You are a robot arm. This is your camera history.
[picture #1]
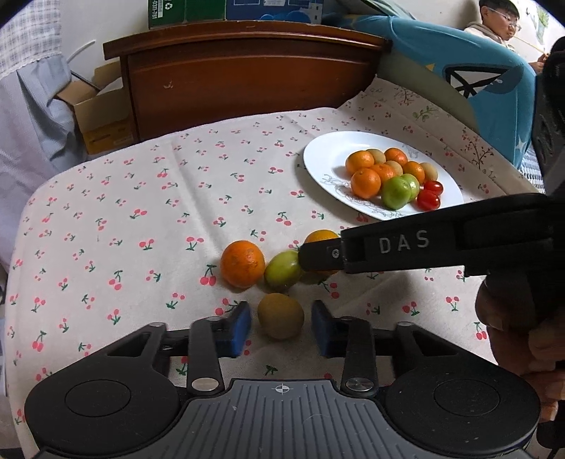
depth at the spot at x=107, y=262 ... 7.3 in
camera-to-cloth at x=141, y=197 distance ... 9.5 in
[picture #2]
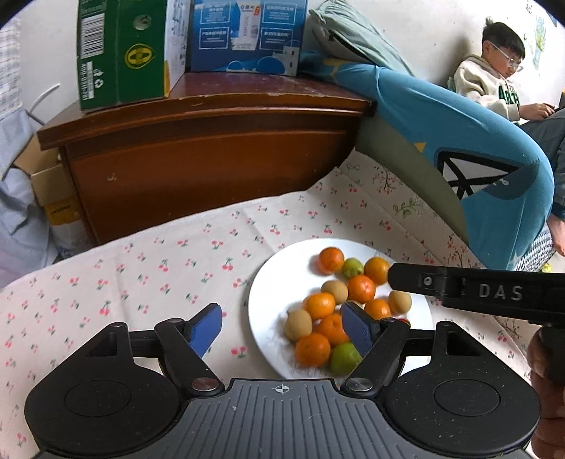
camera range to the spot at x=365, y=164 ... 15.3 in
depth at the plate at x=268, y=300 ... 10.4 in
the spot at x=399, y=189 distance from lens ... 13.3 in
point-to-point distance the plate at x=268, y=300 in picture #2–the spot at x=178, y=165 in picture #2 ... 8.6 in
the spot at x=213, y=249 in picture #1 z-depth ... 8.0 in
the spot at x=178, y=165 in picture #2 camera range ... 13.0 in
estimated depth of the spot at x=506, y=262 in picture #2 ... 8.6 in
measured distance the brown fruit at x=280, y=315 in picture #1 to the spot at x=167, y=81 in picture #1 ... 15.1 in
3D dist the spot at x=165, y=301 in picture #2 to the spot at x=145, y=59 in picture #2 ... 10.7 in
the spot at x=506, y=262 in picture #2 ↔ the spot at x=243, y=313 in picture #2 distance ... 11.8 in
